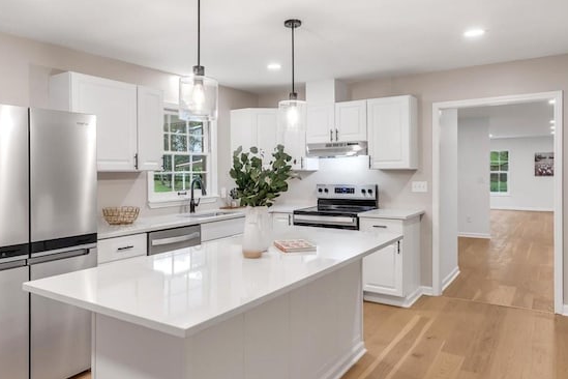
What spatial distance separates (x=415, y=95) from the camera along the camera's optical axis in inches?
187

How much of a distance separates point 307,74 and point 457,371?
3111 millimetres

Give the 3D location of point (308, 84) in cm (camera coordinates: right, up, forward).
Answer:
(29, 122, 498)

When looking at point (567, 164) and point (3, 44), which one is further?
point (567, 164)

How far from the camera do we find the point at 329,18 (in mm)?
2965

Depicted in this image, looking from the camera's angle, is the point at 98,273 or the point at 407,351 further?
the point at 407,351

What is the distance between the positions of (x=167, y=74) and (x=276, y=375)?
330cm

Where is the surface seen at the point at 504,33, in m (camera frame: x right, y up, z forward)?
(1.71, 1.21, 3.39)

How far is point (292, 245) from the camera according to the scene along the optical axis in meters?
2.47

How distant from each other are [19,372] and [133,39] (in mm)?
2453

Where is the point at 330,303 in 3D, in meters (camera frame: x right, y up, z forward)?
(0.29, -0.73, 2.74)

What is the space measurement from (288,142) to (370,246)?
2.77 meters

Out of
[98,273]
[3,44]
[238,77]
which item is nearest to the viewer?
[98,273]

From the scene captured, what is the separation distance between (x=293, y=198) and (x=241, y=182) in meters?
3.38

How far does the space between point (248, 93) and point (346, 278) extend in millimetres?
3451

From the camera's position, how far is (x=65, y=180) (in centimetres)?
271

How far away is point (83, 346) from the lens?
287cm

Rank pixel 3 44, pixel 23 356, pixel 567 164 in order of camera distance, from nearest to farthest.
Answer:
pixel 23 356, pixel 3 44, pixel 567 164

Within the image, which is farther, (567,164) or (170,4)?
(567,164)

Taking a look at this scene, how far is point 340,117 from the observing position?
15.8 ft

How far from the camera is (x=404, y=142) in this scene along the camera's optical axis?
177 inches

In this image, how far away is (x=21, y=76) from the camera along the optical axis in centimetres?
318

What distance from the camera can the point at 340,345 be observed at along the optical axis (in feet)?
9.47
